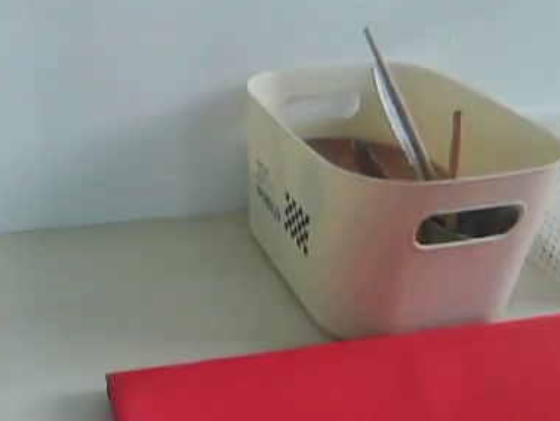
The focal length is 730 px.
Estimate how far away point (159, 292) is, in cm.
60.8
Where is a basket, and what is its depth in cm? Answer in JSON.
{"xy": [340, 231], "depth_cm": 49.6}
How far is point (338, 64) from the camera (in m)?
0.648
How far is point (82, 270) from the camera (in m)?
0.637
